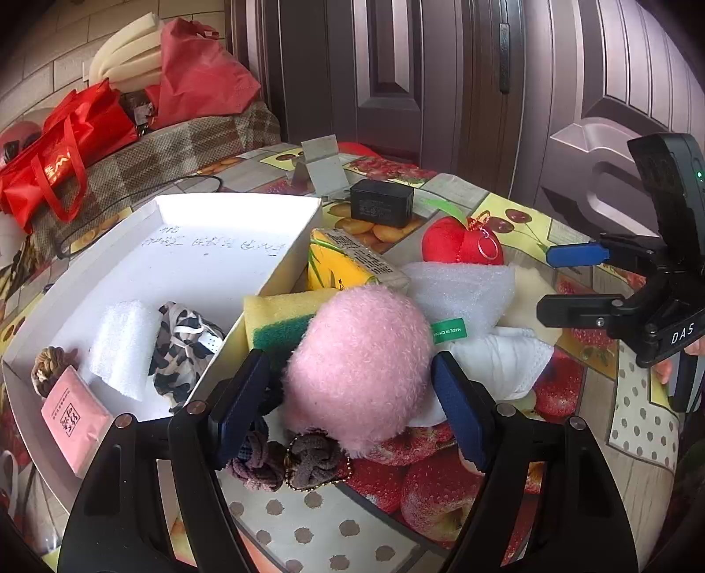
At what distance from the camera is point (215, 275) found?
8.84 inches

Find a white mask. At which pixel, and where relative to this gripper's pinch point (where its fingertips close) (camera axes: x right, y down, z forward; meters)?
[502, 361], offset (0.076, 0.001, -0.015)

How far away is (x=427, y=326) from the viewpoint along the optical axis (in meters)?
0.11

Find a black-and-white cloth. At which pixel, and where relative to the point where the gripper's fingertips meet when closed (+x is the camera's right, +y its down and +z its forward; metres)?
(183, 347), offset (-0.091, -0.003, -0.004)

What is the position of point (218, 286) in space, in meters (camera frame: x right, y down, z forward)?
(-0.112, -0.003, 0.215)

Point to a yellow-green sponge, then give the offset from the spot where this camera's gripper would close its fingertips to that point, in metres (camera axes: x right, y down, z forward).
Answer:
(277, 321), offset (-0.033, -0.020, -0.009)

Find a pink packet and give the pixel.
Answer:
(74, 417)

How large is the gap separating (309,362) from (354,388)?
0.02m

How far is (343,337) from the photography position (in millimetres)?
102

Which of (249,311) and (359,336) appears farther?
(249,311)

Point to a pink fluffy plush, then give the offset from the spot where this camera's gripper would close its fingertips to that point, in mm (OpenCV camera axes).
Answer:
(359,368), offset (4, -6, -33)

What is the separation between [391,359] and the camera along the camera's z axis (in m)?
0.10

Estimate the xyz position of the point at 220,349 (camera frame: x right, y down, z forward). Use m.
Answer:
(-0.061, 0.029, 0.117)

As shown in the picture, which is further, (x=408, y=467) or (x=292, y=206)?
(x=292, y=206)

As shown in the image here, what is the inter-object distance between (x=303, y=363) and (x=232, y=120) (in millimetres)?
673

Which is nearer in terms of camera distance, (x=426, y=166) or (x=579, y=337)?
(x=579, y=337)

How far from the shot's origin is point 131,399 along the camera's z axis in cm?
12.8

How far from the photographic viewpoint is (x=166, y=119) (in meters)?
0.46

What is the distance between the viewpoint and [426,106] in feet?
1.75

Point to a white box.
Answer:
[185, 260]

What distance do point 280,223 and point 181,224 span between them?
14.8 cm

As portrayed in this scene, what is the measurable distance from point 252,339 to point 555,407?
181 mm

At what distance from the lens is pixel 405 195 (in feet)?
0.86
